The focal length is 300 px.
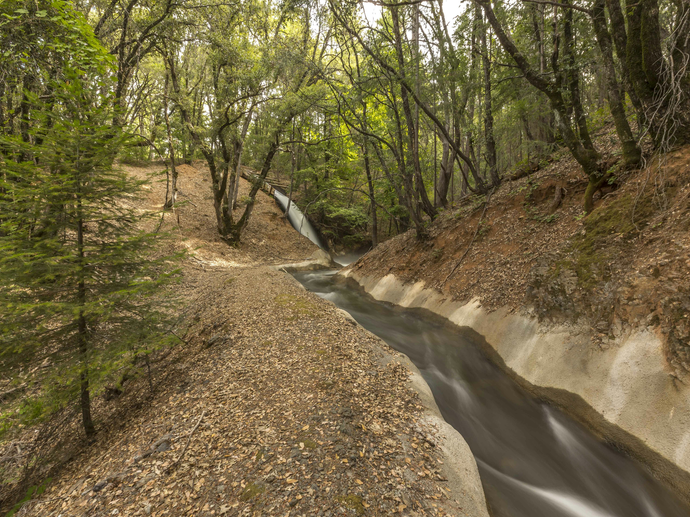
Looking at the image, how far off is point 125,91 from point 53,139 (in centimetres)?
1022

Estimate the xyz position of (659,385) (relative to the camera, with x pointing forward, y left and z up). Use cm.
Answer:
(398, -405, -164)

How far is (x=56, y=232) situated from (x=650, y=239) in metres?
8.56

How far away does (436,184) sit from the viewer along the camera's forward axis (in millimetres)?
15600

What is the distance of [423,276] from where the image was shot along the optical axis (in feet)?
33.5

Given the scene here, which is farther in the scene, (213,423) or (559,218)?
(559,218)

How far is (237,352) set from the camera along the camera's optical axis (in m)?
5.44

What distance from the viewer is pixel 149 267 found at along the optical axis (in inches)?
158

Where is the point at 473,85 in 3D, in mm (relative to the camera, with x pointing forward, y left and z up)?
(9444, -3993, 5392)

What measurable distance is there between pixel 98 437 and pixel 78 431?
416 mm

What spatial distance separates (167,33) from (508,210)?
13.3 metres

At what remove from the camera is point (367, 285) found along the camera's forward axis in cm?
1238

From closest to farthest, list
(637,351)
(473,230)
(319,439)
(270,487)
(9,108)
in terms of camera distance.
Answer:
1. (270,487)
2. (319,439)
3. (637,351)
4. (9,108)
5. (473,230)

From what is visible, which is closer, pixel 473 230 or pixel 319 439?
pixel 319 439

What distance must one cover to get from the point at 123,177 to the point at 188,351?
3825mm

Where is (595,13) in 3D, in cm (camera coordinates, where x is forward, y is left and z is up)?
(566, -463, 453)

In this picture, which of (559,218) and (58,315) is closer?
(58,315)

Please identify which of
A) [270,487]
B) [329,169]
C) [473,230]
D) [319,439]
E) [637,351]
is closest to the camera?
[270,487]

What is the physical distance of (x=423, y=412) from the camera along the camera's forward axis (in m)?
4.20

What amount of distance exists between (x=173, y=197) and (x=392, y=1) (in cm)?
1278

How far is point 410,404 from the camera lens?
430cm

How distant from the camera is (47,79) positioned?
3.78 metres

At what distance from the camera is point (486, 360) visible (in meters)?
6.42
